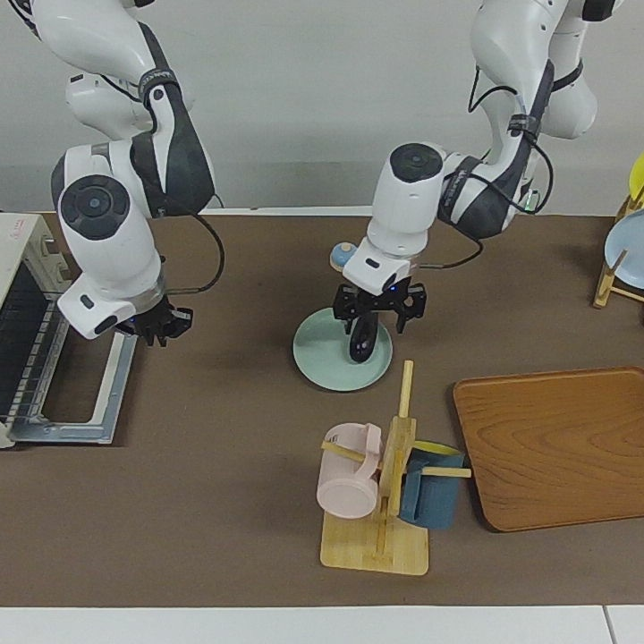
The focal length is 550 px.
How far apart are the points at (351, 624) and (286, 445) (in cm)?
28.4
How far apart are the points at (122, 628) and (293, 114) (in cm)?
145.6
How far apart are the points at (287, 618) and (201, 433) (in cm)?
32.1
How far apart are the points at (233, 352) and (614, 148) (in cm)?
157.9
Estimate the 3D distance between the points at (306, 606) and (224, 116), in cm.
144.8
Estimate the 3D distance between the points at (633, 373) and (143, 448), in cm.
88.4
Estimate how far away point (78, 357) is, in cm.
101.1
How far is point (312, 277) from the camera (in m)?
1.138
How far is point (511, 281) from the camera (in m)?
1.136
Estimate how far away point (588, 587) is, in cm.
80.0
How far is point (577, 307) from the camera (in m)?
1.103
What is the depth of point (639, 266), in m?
1.099
